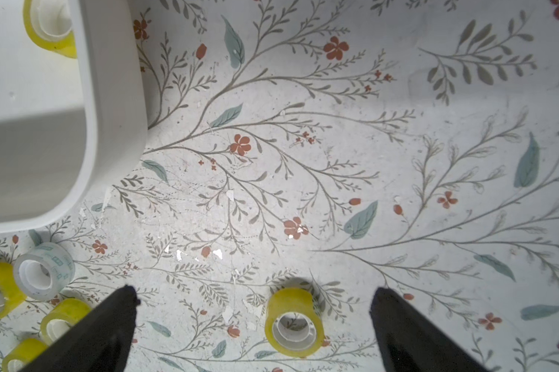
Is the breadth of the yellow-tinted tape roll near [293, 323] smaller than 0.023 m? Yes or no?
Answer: no
